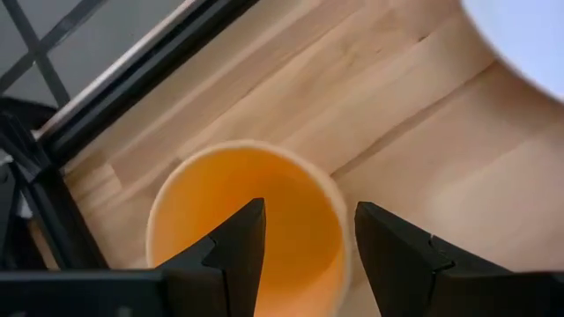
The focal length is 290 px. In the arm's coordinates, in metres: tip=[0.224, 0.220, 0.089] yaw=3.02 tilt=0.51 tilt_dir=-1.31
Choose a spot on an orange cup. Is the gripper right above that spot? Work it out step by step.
Orange cup: at (312, 242)
Where the gripper would land: (327, 204)
Gap right in the image ≈ -0.012 m
Gap up in the image ≈ -0.027 m
Image right, in the arm's axes = (cos(yaw), sin(yaw)) = (cos(3.02), sin(3.02)) = (-0.993, 0.121)
Image up, in the arm's axes = (-sin(yaw), cos(yaw)) = (-0.121, -0.993)
Move = gap right × image right + gap up × image up = -0.012 × (-0.993, 0.121) + (-0.027) × (-0.121, -0.993) = (0.015, 0.025) m
New position = tip + move = (0.224, 0.220) + (0.015, 0.025) = (0.239, 0.245) m
Length of the move = √(0.015² + 0.025²) = 0.029 m
Lined up (within 0.02 m)? 0.029 ≥ 0.02, so no
